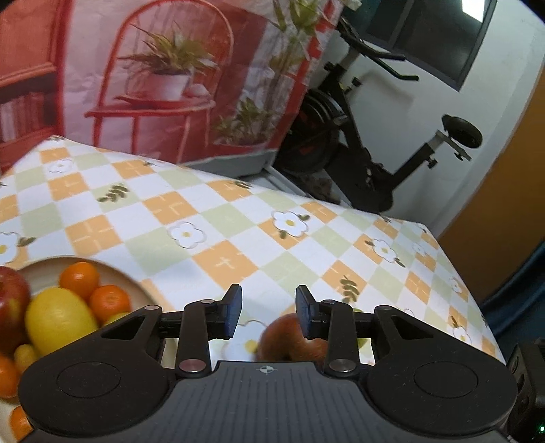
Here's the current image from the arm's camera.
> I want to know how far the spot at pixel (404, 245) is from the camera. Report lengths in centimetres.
approximately 45.3 cm
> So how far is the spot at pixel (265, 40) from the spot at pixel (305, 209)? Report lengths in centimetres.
approximately 72.4 cm
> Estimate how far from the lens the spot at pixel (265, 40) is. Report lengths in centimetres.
approximately 73.3 cm
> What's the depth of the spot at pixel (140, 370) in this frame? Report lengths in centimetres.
approximately 5.4 cm
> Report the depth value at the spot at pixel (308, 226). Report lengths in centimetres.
approximately 38.6 cm
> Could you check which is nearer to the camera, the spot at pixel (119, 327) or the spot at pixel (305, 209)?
the spot at pixel (119, 327)
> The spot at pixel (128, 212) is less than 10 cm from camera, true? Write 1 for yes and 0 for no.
0
